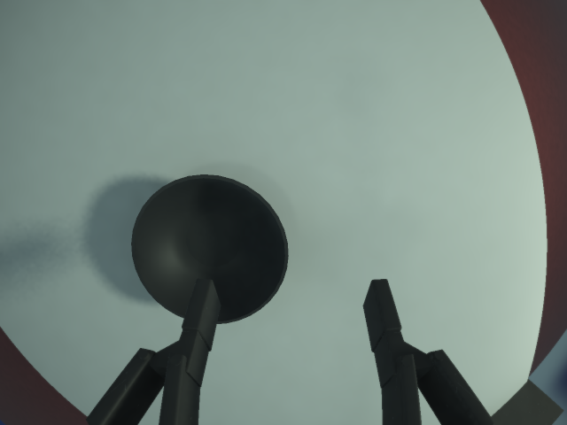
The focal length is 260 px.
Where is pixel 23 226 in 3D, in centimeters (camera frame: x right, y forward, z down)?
(-33.1, 21.8, 1.7)

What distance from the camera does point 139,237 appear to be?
20.6cm

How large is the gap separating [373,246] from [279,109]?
18.0 centimetres

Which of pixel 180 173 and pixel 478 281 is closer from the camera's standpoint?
pixel 180 173

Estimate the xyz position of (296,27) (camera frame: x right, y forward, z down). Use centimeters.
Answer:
(1.3, 22.4, -18.9)

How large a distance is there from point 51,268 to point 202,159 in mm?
246

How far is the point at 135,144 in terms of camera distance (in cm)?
22.7

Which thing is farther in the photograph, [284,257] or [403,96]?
[403,96]

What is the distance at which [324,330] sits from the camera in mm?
303

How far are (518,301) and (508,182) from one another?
0.287 m

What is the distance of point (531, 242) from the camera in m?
0.346

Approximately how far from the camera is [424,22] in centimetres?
23.7

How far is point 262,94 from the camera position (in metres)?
0.235

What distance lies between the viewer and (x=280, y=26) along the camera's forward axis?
221 millimetres

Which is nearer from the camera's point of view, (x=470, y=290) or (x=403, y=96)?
(x=403, y=96)

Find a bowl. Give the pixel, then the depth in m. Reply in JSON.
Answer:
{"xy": [210, 245], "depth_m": 0.255}

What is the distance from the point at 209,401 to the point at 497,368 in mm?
684

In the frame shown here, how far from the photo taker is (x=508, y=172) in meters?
0.301
